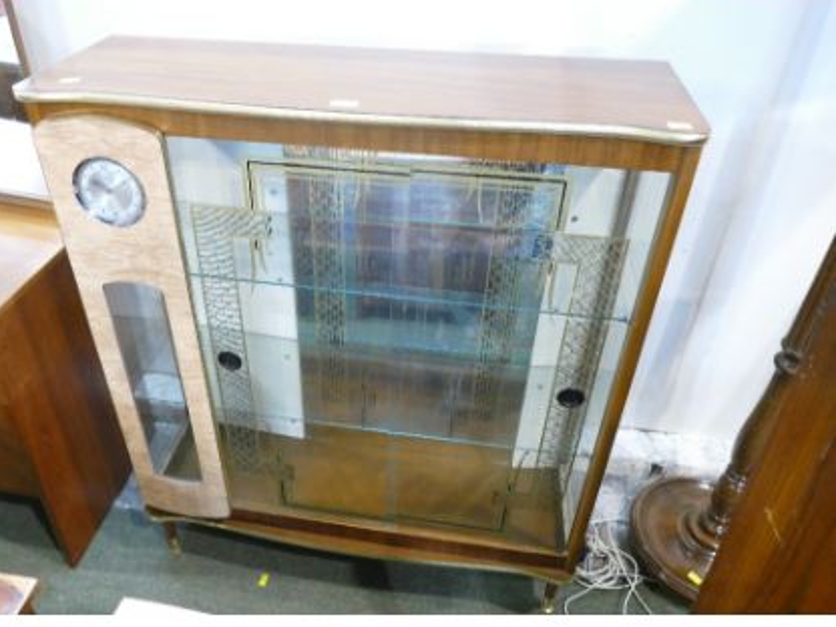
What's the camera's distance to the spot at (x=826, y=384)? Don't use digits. Seventy-seven centimetres
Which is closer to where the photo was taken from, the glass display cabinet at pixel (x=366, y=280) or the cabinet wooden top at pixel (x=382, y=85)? The cabinet wooden top
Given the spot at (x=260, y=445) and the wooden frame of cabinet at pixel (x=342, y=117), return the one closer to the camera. The wooden frame of cabinet at pixel (x=342, y=117)
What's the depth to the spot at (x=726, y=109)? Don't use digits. One hundred fifty-one centimetres
